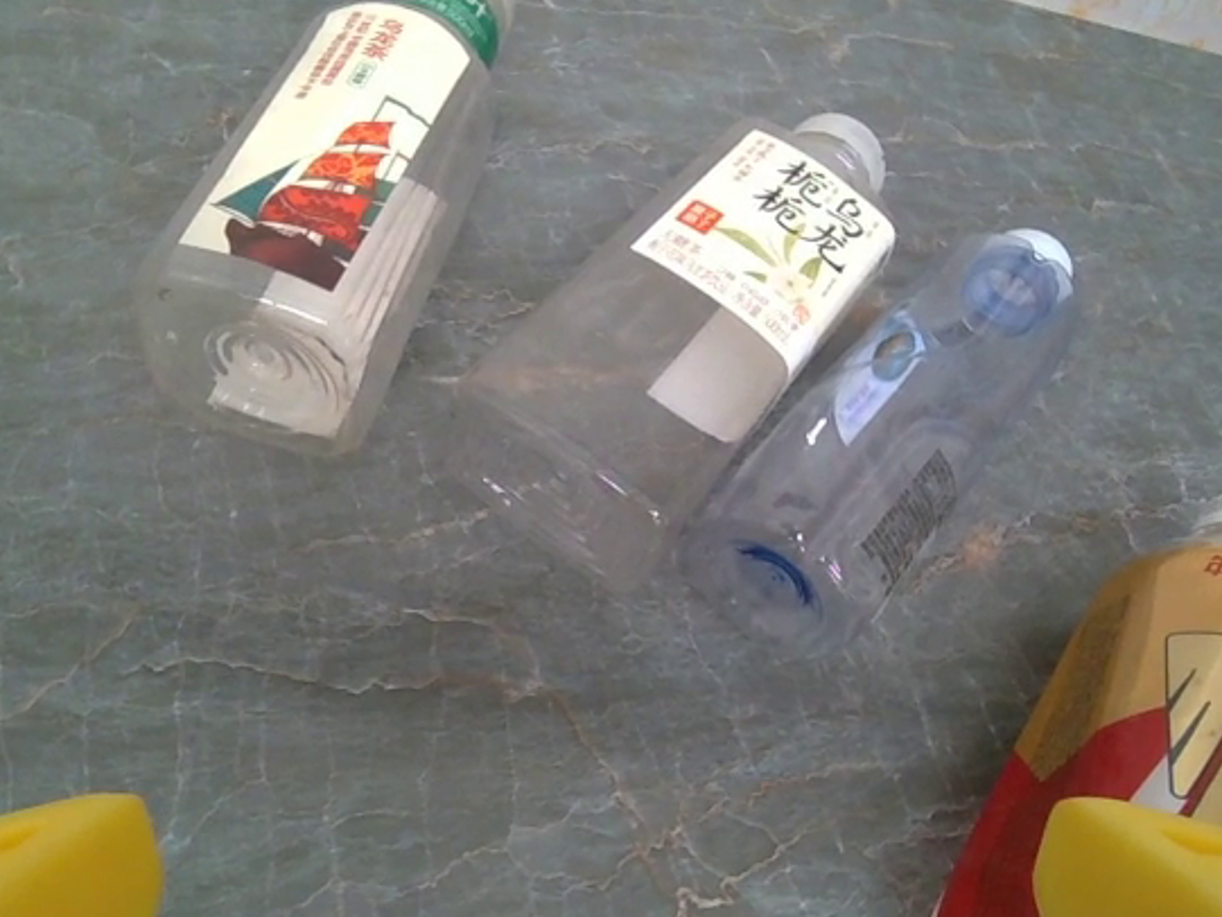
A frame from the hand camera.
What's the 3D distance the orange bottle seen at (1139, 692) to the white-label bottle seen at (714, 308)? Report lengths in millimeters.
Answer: That's roughly 145 millimeters.
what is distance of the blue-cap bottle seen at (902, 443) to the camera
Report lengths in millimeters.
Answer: 242 millimeters, roughly.
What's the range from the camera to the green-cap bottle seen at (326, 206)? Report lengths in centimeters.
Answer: Roughly 22 centimeters from the viewpoint.
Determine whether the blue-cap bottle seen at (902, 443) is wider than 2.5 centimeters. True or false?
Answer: true
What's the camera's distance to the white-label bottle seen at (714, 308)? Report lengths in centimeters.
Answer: Close to 25 centimeters.
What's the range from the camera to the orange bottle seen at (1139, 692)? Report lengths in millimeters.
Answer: The camera is 214 millimeters from the orange bottle seen at (1139, 692).
